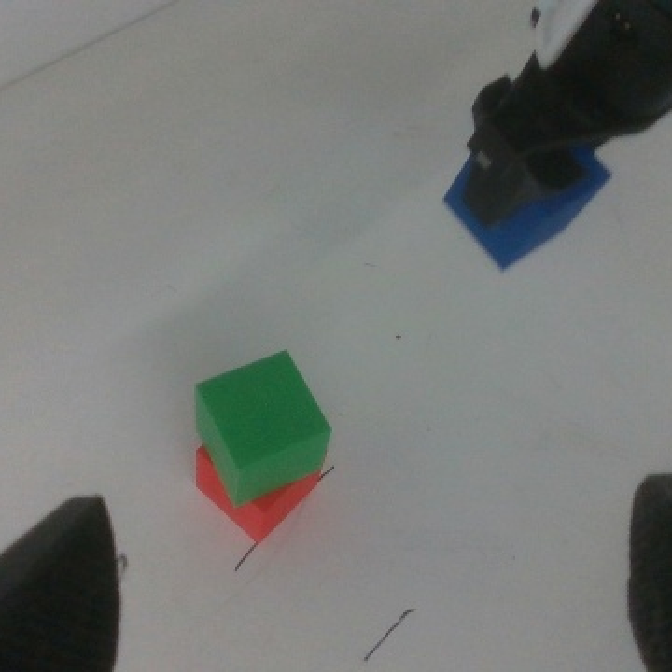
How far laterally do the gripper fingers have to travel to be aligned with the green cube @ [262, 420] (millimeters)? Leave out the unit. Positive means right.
-46

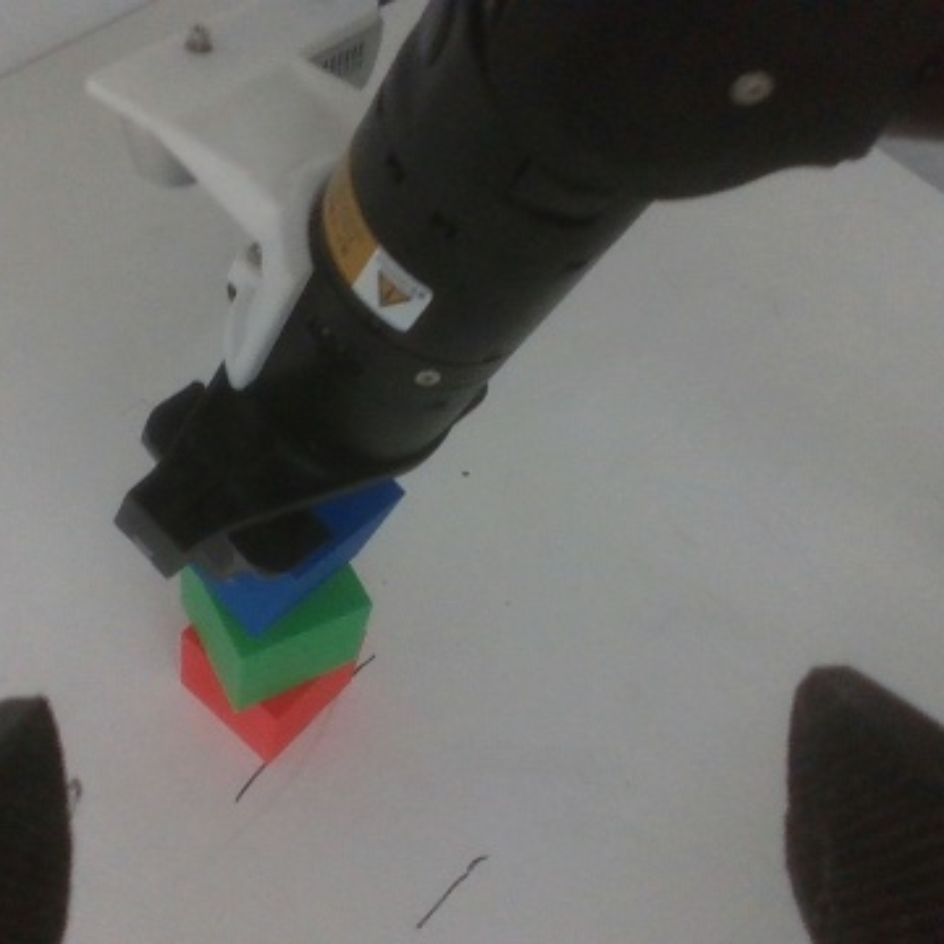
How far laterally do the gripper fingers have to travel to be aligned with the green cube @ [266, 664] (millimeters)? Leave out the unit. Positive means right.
-49

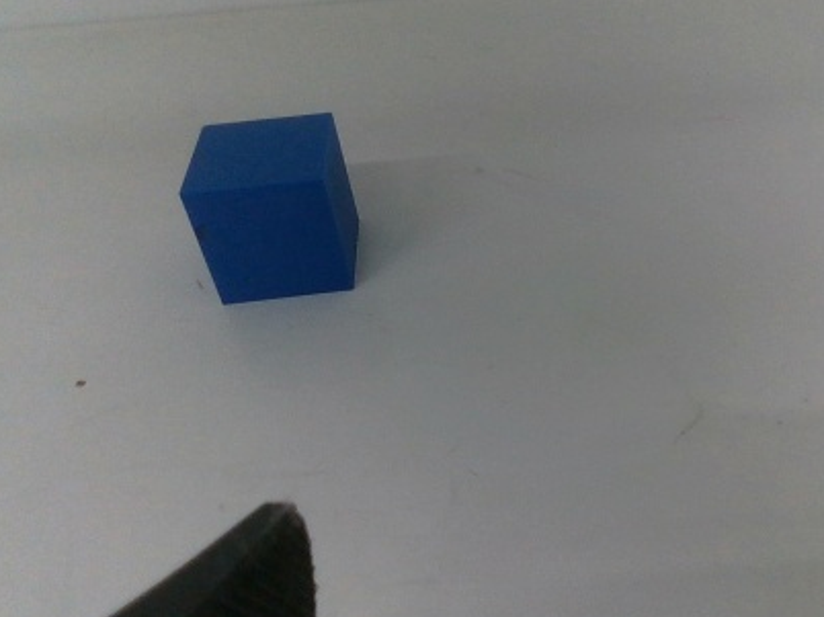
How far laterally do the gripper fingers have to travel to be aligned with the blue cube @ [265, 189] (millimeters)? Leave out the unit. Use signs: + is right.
-109

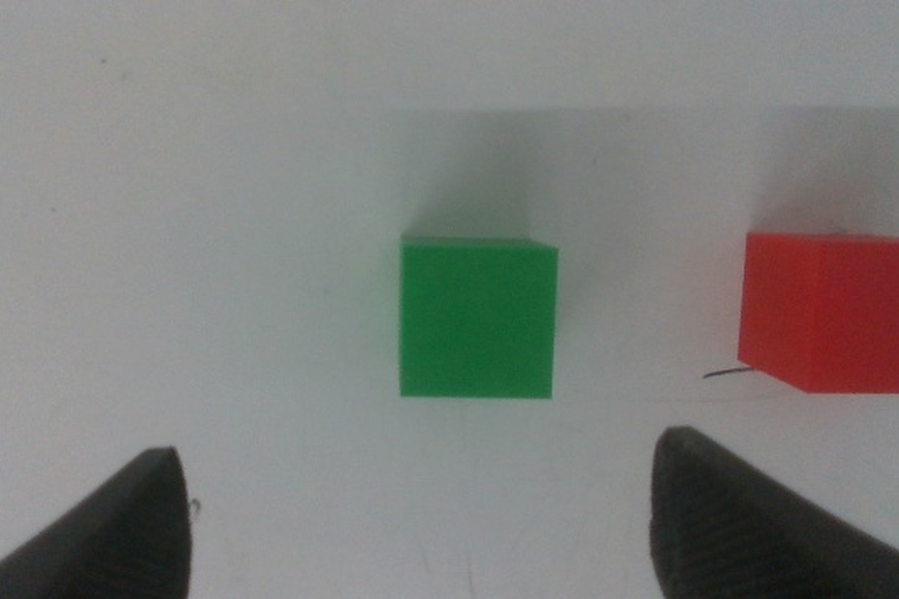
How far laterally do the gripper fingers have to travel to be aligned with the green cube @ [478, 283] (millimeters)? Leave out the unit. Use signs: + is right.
+20

